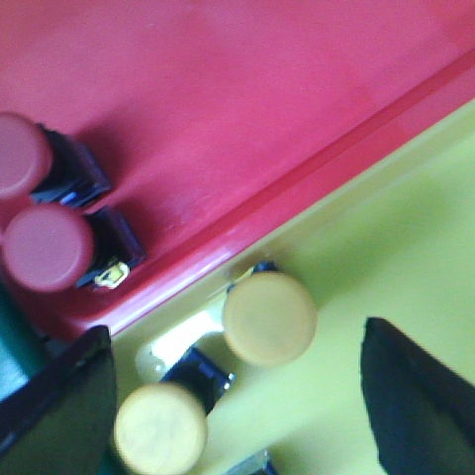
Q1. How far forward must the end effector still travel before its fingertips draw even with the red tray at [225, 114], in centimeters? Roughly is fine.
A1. 18 centimeters

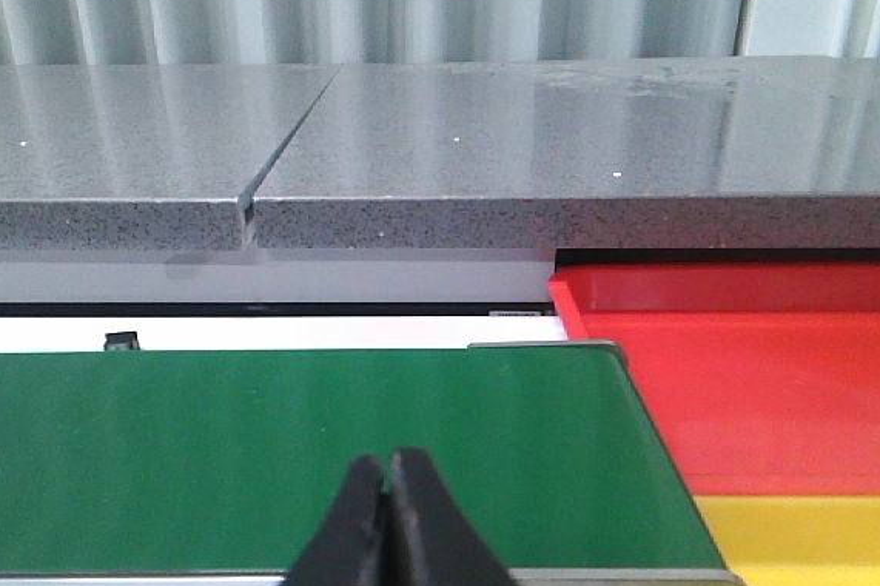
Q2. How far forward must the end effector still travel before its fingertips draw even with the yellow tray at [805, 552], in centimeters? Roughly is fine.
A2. 18 centimeters

